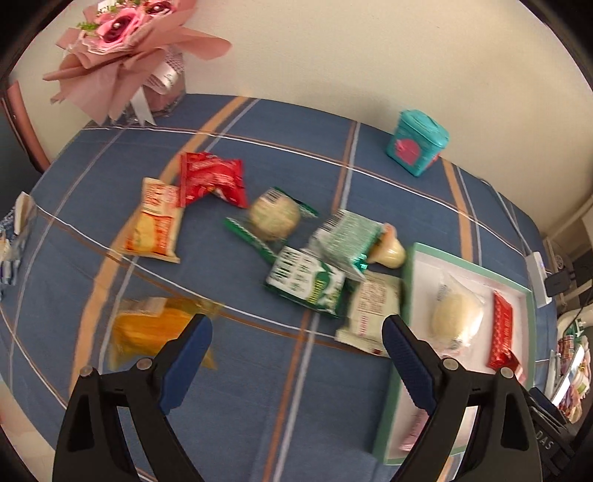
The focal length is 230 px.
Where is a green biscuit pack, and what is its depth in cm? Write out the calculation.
Pixel: (299, 277)
Opposite edges: (273, 265), (341, 295)
Span in the image = √((341 - 273)² + (295 - 265)²) = 74 px
True span ≈ 6.5 cm
Distance = focal length × true span / span in the image = 230 × 6.5 / 74 = 20.2 cm
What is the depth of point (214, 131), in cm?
30.7
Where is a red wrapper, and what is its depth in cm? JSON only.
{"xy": [204, 173], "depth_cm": 21.4}
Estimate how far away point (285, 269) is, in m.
0.199
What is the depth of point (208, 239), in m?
0.227
